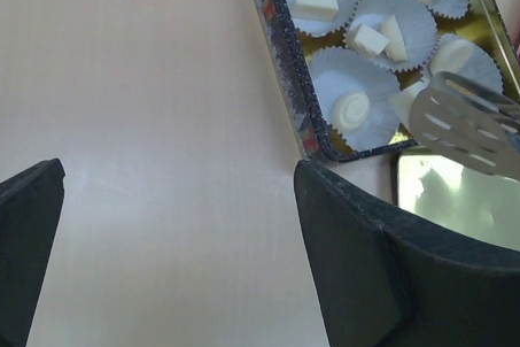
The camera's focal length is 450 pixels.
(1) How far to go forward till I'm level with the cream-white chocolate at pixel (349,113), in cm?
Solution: Close to 14.1cm.
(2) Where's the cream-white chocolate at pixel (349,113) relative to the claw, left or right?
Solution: Right, I think.
